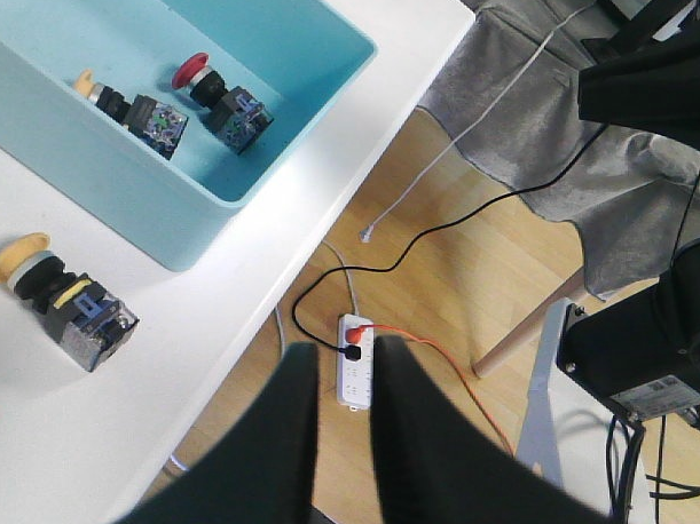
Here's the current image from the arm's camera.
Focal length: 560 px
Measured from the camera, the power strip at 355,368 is 141.6 cm away.
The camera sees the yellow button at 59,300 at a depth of 30.5 cm.
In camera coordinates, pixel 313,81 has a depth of 50.2 cm.
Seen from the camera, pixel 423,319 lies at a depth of 166.5 cm.
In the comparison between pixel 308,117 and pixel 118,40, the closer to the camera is pixel 118,40.
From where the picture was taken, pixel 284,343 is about 137.9 cm away.
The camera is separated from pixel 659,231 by 103.7 cm.
